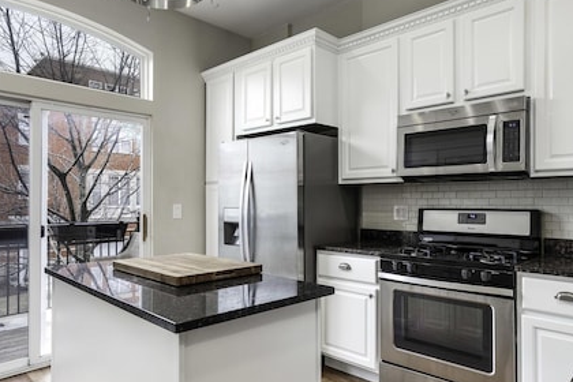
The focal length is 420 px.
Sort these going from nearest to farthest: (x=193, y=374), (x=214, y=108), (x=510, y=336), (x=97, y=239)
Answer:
(x=193, y=374) < (x=510, y=336) < (x=97, y=239) < (x=214, y=108)

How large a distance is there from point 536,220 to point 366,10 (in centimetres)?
216

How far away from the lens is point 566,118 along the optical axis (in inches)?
92.3

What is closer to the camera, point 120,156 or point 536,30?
point 536,30

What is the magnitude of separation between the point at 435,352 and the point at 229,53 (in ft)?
11.1

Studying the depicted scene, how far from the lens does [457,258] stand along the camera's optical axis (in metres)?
2.43

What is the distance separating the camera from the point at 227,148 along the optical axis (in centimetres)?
363

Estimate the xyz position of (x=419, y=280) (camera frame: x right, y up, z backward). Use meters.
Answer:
(0.80, -0.54, -2.54)

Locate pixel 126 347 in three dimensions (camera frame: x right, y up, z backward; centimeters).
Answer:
(-56, -55, -143)

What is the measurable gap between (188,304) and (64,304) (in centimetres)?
94

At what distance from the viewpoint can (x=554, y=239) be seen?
263 cm

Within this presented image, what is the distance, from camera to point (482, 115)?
2.58 meters

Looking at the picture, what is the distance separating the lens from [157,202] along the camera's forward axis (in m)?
3.70

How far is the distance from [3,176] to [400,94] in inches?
114

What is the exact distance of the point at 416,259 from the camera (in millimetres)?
2551

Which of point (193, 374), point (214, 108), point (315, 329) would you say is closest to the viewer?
point (193, 374)

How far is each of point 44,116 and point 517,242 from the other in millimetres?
3446

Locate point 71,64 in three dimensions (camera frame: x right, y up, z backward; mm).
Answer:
(-1720, 1005, -3306)

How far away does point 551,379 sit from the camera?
6.83 feet

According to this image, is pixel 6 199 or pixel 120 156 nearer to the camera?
pixel 6 199

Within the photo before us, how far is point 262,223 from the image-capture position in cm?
328

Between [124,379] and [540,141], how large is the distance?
7.98 ft
